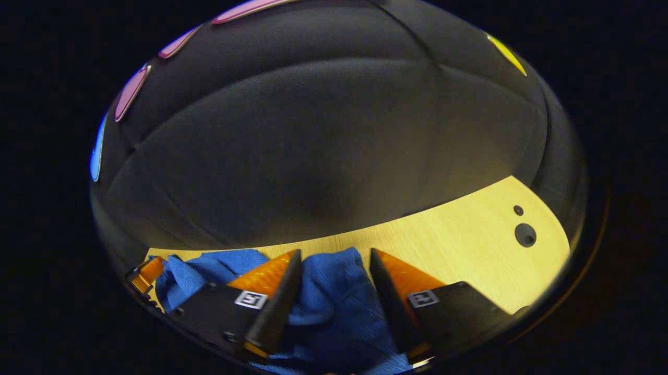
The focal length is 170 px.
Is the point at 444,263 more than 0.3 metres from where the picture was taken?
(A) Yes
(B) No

(B)

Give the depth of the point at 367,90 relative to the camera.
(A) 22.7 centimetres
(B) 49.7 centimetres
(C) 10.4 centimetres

(C)

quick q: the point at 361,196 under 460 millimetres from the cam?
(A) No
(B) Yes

(B)

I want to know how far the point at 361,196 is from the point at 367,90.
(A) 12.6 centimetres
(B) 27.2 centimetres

(A)

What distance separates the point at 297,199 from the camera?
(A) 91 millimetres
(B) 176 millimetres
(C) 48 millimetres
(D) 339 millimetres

(B)

